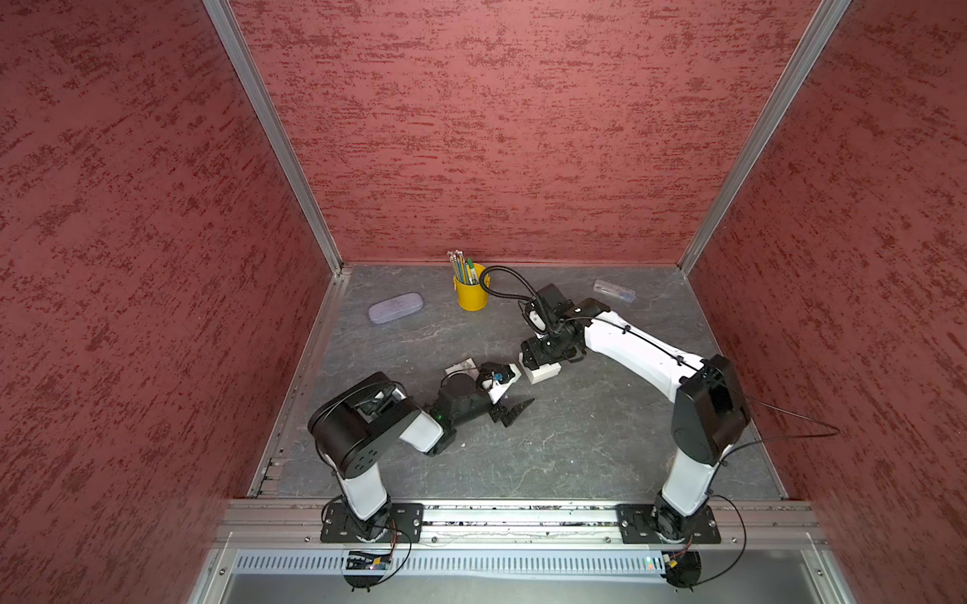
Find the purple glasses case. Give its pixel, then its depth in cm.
(394, 307), 107.4 cm
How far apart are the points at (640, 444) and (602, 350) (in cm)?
39.9
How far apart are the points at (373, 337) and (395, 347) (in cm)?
7.8
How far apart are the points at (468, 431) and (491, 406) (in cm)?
13.7
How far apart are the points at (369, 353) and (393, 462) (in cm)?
31.3
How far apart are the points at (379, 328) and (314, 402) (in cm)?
25.7
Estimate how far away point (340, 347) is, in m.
1.035
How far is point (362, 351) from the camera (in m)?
1.025
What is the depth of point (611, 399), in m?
0.940
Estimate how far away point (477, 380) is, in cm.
84.4
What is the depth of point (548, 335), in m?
0.763
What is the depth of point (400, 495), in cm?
79.4
